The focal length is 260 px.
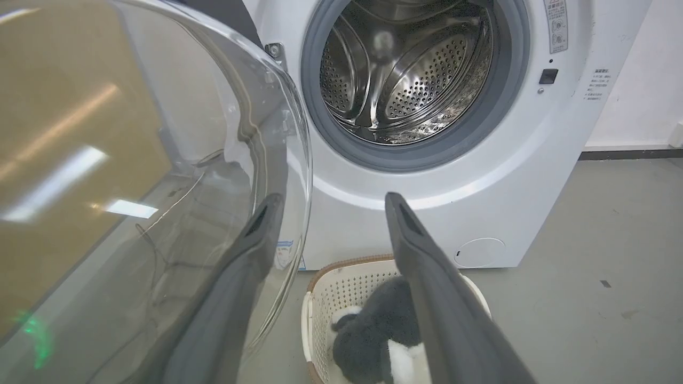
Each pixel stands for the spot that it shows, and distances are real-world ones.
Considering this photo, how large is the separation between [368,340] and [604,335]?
1.701ft

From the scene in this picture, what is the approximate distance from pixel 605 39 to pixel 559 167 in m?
0.212

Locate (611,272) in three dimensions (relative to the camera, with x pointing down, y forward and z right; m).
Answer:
(0.226, 0.628, 0.698)

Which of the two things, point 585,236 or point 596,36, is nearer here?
point 596,36

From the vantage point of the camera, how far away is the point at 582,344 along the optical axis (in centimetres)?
50.7

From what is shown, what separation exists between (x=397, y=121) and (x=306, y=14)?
1.661 ft

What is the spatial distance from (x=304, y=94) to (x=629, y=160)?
1.387m

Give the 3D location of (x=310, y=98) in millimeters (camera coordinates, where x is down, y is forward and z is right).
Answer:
(-140, 422, -47)

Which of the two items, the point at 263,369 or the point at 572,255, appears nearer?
the point at 263,369

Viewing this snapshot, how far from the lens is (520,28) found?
1.137 feet

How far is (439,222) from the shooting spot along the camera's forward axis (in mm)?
550

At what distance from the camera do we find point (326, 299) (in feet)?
1.800

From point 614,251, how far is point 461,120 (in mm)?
651

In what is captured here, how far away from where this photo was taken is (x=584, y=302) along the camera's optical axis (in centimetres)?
57.6

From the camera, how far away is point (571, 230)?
0.749m

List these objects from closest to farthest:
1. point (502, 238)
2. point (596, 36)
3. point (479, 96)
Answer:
point (596, 36)
point (479, 96)
point (502, 238)

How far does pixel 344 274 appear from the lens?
0.544m

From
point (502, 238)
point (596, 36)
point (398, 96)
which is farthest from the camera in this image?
point (398, 96)

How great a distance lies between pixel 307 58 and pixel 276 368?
1.930 ft

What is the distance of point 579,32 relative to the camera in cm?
34.1

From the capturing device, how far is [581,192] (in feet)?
2.868

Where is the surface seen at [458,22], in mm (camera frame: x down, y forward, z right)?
(-388, 607, 285)

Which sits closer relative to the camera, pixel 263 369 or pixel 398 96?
pixel 263 369
